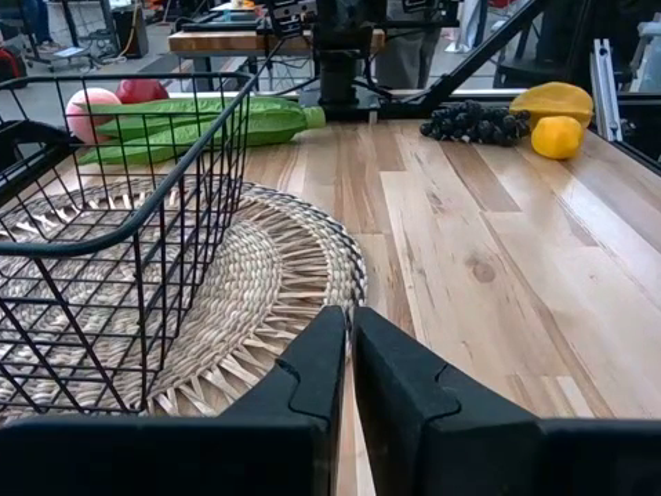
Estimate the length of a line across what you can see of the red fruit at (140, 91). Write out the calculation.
Actual span ≈ 6.7 cm
Opposite edges: (117, 91), (166, 91)
Span in pixels = 166 - 117 = 49 px
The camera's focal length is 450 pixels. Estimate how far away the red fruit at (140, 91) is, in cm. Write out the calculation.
Distance = focal length × actual span / span in pixels = 450 × 6.7 / 49 = 61.5 cm
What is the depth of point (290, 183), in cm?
51.6
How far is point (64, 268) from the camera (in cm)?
37.4
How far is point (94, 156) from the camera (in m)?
0.569
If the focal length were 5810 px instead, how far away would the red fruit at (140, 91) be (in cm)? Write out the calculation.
Distance = focal length × actual span / span in pixels = 5810 × 6.7 / 49 = 794.4 cm
